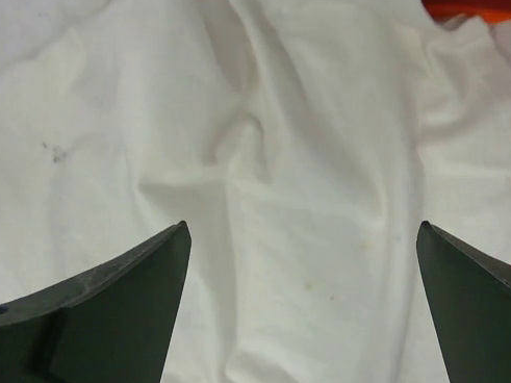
fingertips → the white cloth at (x=265, y=101) - 0.164 m
